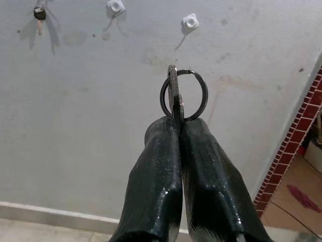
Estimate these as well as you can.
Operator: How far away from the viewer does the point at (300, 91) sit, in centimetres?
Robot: Close to 71.5 centimetres.
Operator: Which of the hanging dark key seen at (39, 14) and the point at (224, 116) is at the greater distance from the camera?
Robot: The point at (224, 116) is the farther one.
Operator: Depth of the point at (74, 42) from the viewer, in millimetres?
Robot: 640 millimetres from the camera.
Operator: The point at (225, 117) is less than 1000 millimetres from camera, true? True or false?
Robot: true
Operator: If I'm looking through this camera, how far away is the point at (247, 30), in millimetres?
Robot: 635 millimetres from the camera.
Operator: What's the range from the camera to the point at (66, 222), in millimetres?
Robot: It's 888 millimetres away.
